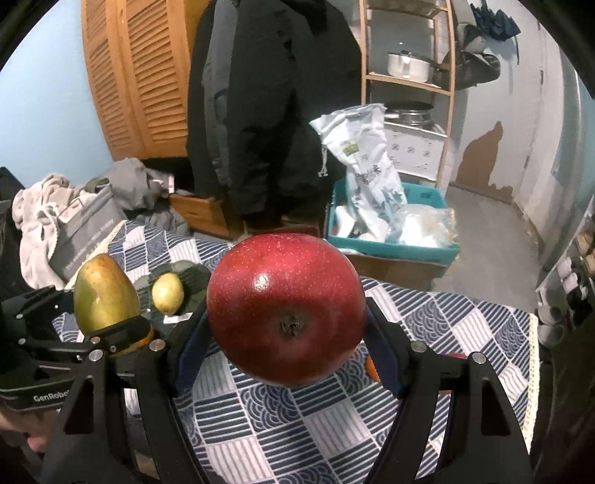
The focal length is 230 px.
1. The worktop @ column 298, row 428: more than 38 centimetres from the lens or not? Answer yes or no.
No.
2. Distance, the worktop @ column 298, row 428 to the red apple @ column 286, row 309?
Around 28.8 centimetres.
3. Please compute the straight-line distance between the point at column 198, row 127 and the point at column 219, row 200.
Around 33.8 centimetres.
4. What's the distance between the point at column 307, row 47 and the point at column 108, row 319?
Around 65.6 centimetres.
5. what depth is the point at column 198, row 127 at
Around 59.2 centimetres.
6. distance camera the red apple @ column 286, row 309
Around 7.6 centimetres.
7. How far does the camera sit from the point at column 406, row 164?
Around 64.1 centimetres.
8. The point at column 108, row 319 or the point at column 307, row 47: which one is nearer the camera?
The point at column 108, row 319.
